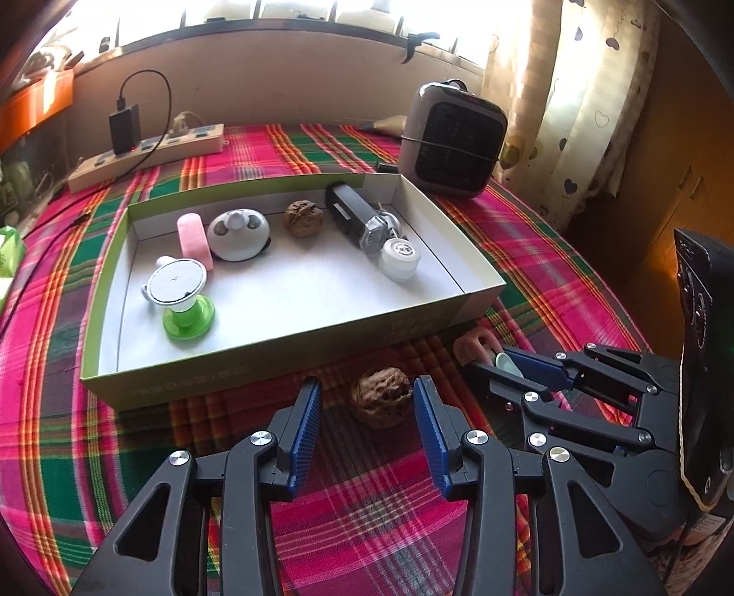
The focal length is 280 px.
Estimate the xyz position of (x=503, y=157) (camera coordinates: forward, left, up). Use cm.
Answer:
(41.9, -25.0, 28.3)

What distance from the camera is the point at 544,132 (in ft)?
1.787

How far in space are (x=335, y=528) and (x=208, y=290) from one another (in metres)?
0.151

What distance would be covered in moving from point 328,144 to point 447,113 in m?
0.200

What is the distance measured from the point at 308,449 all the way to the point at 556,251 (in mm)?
378

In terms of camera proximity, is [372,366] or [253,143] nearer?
[372,366]

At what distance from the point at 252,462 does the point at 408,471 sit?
0.082 m

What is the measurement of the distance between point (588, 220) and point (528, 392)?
99.3cm

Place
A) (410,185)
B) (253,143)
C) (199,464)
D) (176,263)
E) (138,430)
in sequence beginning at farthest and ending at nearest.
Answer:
1. (253,143)
2. (410,185)
3. (176,263)
4. (138,430)
5. (199,464)

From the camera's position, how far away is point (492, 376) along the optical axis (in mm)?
137

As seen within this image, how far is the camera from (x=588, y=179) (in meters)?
0.605

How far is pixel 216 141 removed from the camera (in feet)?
0.937

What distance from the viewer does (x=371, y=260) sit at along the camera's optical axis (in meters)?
0.206

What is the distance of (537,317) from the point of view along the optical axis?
0.211 m

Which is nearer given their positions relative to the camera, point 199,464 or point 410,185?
point 199,464

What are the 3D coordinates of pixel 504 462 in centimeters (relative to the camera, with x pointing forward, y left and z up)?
(6.4, -3.9, -4.2)

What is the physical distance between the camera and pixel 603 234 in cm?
69.6

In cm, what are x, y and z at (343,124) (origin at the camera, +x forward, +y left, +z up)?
(46.2, 4.4, 36.4)

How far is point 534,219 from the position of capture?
0.365 meters

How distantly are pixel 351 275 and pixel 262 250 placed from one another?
2.60 inches

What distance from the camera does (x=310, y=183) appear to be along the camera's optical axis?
0.211 m

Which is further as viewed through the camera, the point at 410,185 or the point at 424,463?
the point at 410,185

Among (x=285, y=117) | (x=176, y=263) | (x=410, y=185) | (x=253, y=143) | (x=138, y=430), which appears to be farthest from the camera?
(x=285, y=117)
